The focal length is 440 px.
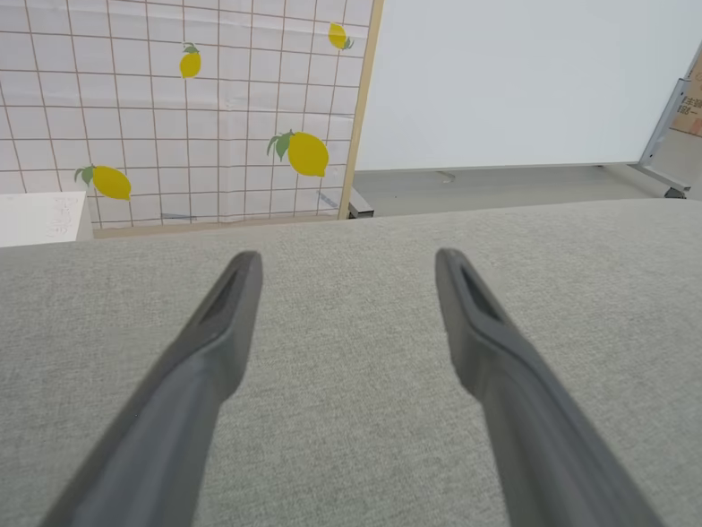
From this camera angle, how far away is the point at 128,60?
0.602 metres

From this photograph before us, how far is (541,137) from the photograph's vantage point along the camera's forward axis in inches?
48.99

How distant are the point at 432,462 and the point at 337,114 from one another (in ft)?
2.297

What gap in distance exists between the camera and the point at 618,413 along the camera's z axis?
208mm

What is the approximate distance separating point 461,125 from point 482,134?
0.080 m

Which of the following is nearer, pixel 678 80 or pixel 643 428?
pixel 643 428

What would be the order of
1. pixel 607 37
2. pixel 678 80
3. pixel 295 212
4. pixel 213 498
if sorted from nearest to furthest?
pixel 213 498
pixel 295 212
pixel 607 37
pixel 678 80

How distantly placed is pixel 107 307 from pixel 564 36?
4.024 feet

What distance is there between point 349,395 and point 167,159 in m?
0.647

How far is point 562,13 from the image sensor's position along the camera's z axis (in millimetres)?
1023

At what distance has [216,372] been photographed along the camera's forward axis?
0.080 metres

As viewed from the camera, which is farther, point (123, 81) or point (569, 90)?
point (569, 90)

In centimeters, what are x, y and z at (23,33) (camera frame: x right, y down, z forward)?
(-43.7, -30.6, 53.3)

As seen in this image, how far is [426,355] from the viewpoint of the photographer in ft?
0.722

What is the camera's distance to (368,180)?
1159 mm

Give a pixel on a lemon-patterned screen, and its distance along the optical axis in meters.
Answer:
(56, 68), 0.573 meters

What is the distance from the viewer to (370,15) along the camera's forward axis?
69.8cm

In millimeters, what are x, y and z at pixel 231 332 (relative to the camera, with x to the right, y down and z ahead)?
(-23, 13, 85)
